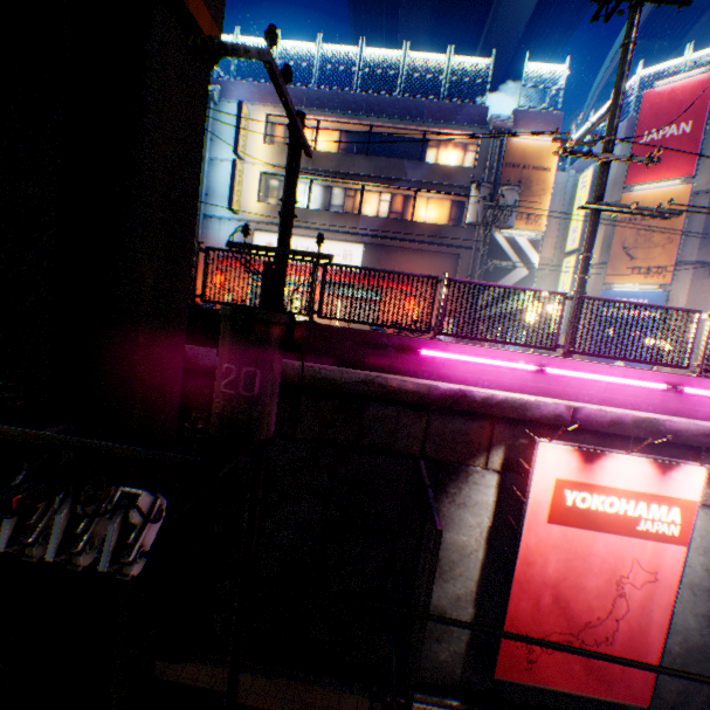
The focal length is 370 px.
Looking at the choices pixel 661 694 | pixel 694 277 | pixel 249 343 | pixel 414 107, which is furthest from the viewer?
pixel 414 107

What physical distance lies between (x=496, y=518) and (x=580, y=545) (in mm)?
1362

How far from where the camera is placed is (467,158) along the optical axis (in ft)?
66.8

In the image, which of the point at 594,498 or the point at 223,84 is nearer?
the point at 594,498

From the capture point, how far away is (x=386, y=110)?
19.5 metres

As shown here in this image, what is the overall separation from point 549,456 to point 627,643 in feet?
11.6

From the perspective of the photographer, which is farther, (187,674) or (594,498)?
(187,674)

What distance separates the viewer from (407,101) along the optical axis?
19.4 metres

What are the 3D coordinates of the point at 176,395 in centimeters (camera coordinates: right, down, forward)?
(-290, 66, 603)

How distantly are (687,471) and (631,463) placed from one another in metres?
0.87

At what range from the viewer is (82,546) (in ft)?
7.09

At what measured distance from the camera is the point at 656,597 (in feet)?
20.4

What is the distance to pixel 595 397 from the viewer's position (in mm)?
7011

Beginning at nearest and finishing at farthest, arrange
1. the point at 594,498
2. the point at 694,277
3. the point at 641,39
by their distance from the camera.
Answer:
the point at 594,498
the point at 694,277
the point at 641,39

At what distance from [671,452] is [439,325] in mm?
4648

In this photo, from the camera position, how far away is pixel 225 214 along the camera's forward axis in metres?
20.6

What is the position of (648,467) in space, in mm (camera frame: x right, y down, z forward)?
(4765, 1822, 6073)

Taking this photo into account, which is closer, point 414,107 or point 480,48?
point 414,107

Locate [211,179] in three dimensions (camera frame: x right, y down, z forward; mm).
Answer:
(-7823, -9532, 20453)

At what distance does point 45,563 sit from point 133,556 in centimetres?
420

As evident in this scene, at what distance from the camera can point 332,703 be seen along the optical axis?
6996 millimetres

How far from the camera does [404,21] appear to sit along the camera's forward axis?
95.4 feet

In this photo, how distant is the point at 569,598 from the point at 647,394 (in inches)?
153
